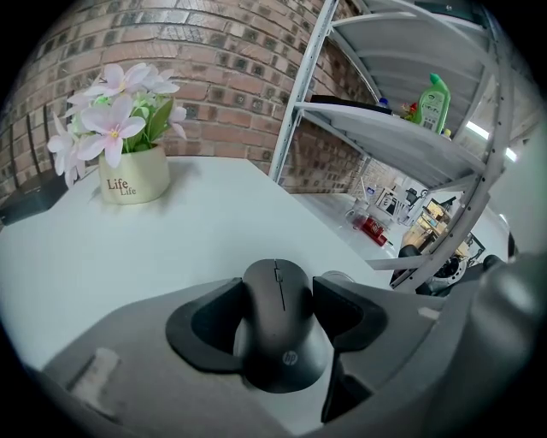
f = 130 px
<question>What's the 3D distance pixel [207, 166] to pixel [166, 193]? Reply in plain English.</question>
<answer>They're about 17.7 centimetres apart.</answer>
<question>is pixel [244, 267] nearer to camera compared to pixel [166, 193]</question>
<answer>Yes.</answer>
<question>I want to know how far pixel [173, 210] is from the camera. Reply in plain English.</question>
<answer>Somewhere near 16.1 centimetres.</answer>
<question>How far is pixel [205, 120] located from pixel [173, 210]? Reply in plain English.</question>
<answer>approx 35.4 centimetres</answer>
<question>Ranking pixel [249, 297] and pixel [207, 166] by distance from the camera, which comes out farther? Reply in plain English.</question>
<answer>The more distant is pixel [207, 166].</answer>
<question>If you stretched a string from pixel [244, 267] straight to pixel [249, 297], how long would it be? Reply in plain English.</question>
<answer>Around 4.6 centimetres, point to point.</answer>
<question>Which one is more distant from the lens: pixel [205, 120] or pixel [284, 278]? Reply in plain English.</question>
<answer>Pixel [205, 120], I'd say.</answer>
